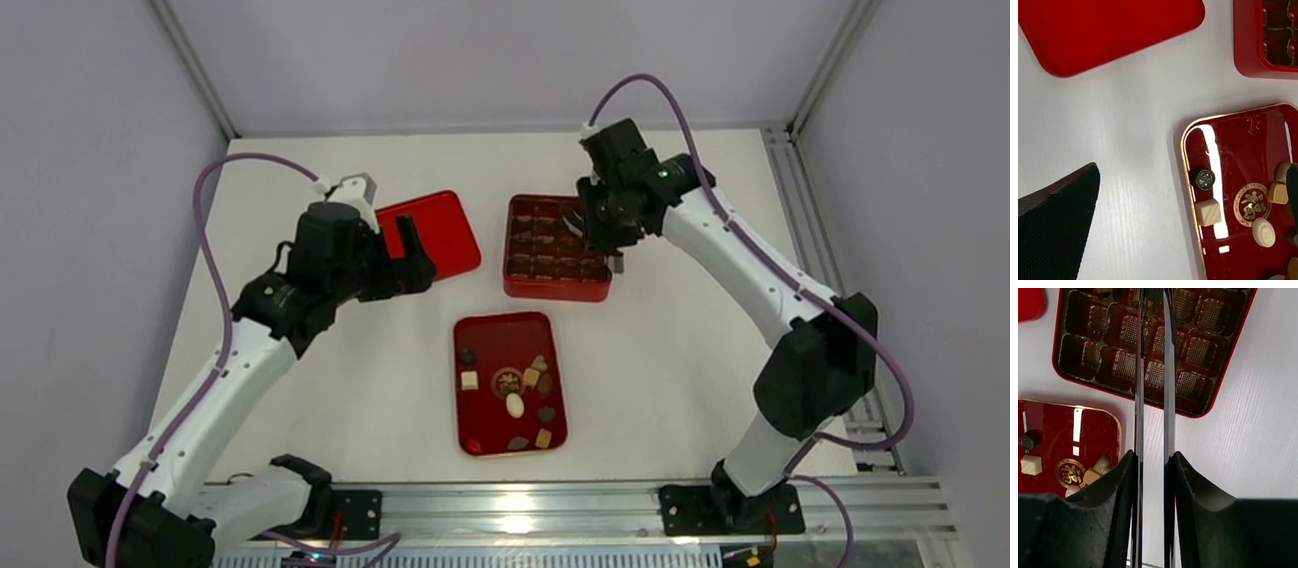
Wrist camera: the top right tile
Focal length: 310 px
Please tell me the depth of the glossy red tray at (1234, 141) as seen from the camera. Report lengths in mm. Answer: 366 mm
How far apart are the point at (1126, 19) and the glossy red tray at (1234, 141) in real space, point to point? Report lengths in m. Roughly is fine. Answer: 0.18 m
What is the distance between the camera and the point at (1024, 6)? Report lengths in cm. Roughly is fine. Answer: 31 cm
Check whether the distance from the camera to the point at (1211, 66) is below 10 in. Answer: nope
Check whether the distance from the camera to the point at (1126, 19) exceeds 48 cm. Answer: nope
